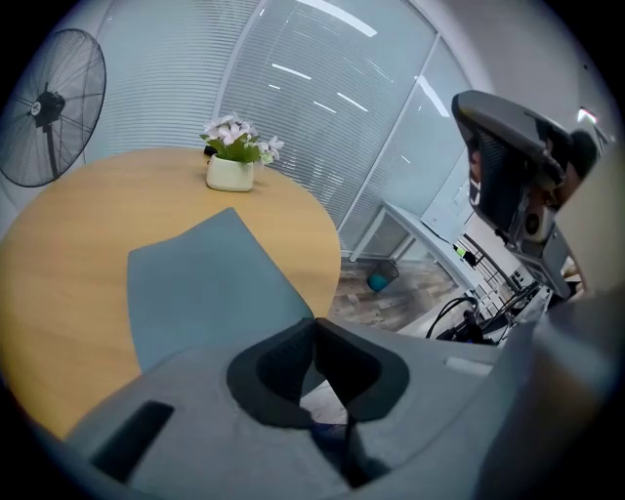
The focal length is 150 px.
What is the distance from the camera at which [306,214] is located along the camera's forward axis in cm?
40.1

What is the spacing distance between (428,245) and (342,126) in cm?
100.5

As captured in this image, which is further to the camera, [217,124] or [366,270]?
[366,270]

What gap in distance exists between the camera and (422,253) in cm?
226.6

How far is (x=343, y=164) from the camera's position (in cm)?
97.5

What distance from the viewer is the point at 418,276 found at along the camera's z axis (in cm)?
202.0

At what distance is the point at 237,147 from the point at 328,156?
797 millimetres

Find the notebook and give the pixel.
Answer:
(205, 292)

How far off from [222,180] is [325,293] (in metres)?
0.349

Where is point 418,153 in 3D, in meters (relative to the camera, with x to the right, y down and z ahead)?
(0.977, -0.857, 1.039)

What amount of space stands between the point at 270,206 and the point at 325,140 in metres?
0.777

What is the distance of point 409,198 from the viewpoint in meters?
1.390

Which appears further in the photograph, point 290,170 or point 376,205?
point 376,205

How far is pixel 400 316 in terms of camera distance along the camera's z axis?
1.276 meters

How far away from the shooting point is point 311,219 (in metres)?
0.390

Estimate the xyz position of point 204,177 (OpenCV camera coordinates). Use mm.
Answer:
(-314, -206, 354)

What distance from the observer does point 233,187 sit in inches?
13.27

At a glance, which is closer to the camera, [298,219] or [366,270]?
[298,219]

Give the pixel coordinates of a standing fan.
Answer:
(51, 104)
